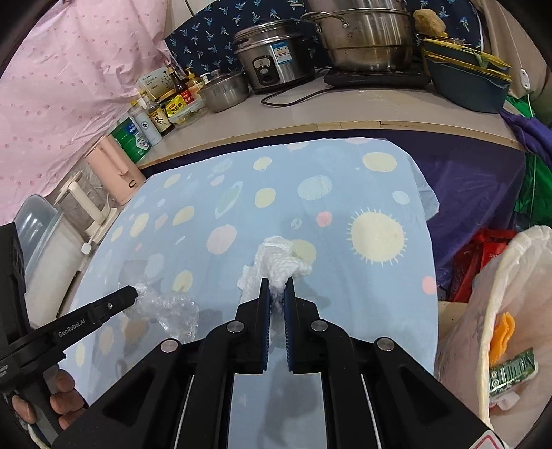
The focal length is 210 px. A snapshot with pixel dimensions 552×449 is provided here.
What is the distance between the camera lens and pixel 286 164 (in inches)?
13.04

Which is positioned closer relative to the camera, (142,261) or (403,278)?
(403,278)

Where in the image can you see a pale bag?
(493, 328)

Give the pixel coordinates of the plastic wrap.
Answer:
[169, 311]

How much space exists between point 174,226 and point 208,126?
1.311 feet

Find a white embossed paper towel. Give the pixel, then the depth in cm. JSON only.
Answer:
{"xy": [276, 263], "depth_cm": 13.1}

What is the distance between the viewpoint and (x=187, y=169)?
47.1cm

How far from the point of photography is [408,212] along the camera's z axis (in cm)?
21.4

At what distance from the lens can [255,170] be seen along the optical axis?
0.347 m

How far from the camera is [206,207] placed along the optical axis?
33.3cm

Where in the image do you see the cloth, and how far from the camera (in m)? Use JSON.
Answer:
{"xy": [380, 304], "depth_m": 0.166}

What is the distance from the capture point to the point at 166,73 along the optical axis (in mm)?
784

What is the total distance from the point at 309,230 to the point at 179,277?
0.586 ft

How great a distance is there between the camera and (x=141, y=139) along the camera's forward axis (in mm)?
682

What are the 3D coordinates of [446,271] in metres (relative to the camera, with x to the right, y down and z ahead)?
(0.684, 0.160, 0.656)

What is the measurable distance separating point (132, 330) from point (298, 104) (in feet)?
1.823

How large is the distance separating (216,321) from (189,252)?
11.7cm

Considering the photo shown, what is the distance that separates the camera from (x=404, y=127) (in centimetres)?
28.2

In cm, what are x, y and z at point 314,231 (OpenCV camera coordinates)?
(4.1, 0.0, 23.6)

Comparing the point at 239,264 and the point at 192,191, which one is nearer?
the point at 239,264

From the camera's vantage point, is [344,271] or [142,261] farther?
[142,261]
